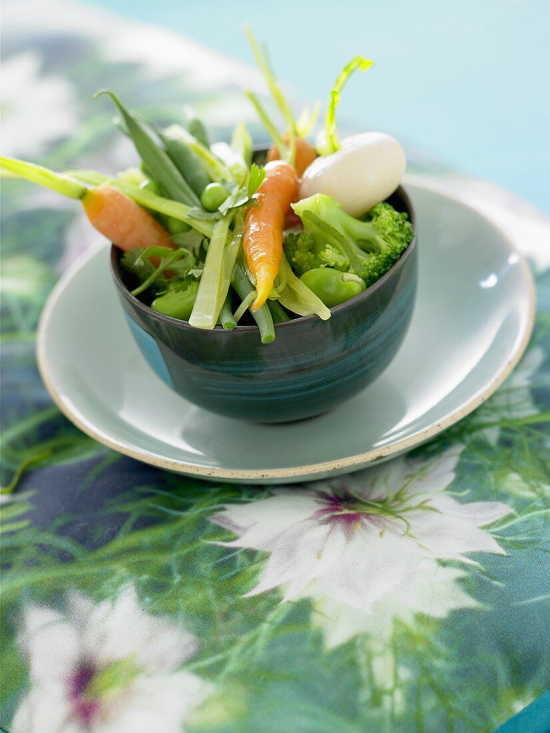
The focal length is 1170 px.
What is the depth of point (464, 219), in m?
0.54
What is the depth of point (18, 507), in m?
0.50
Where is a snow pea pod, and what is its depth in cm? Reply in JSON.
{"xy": [155, 156], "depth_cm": 49.3}
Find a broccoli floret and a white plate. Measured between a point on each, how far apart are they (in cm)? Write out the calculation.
Broccoli floret: at (357, 234), depth: about 45.4 cm
White plate: at (341, 438), depth: about 47.9 cm
Difference across the image: about 8.0 cm
Depth difference = 47.9 - 45.4 = 2.5 cm
Straight-line distance = sqrt(difference across the image^2 + depth difference^2) = sqrt(8.0^2 + 2.5^2) = 8.4 cm
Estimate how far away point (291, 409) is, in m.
0.46
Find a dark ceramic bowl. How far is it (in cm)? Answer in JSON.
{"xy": [288, 358], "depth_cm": 43.5}
